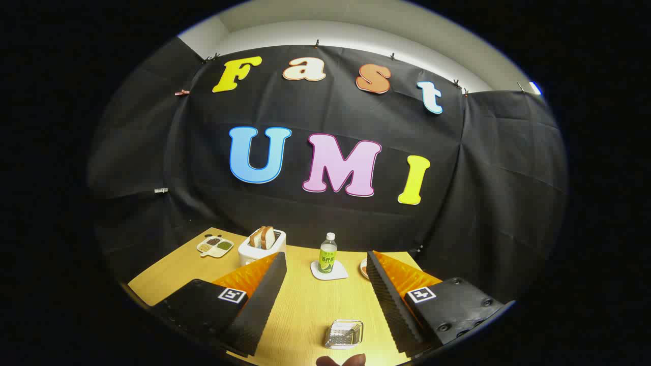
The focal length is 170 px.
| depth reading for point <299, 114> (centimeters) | 74.1 |
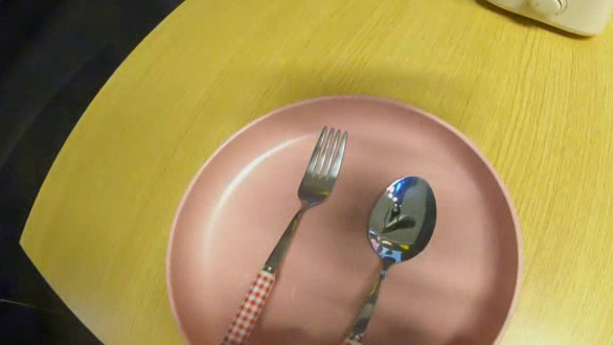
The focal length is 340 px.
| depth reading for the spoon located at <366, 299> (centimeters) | 17.0 |
